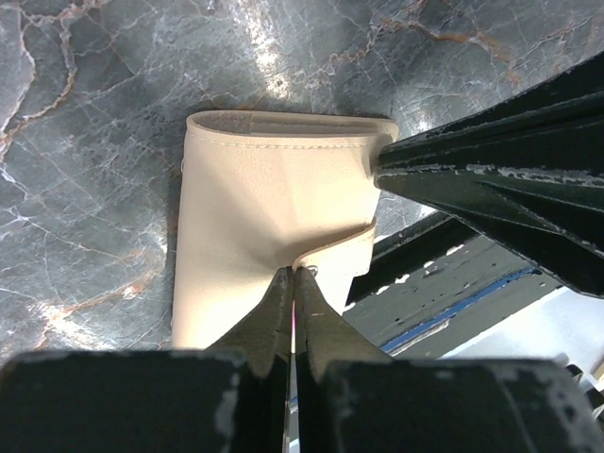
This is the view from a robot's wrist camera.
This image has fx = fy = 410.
Which of these two is further from the camera: point 162,207, point 433,357?
1) point 433,357
2) point 162,207
-> 1
camera to point 571,285 distance pls
1) 9.4 inches
2) 4.9 inches
-> 2
How big is the depth gap between point 484,106 and point 422,198?
1) 1.1 inches
2) 4.9 inches
3) 0.6 inches
4) 2.4 inches
-> 1
Find the distance between point 433,357 and point 162,207.
1) 9.2 inches
2) 18.4 inches
-> 1
If you measured from the camera, would point 100,57 or point 405,170 be closer?
1) point 405,170
2) point 100,57
-> 2
